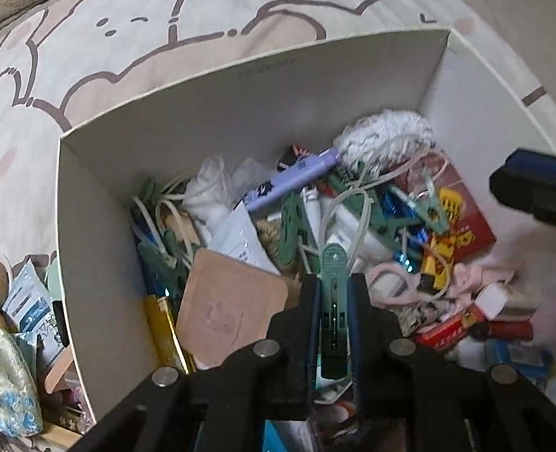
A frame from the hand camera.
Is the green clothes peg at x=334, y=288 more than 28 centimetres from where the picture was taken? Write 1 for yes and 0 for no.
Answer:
0
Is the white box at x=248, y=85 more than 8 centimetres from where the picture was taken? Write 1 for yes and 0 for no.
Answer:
1
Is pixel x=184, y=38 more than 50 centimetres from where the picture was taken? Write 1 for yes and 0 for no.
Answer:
0
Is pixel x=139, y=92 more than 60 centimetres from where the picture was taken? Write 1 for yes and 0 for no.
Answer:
0
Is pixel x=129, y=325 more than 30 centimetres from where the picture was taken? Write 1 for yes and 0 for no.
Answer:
0
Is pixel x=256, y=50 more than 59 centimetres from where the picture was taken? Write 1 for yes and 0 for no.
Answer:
0
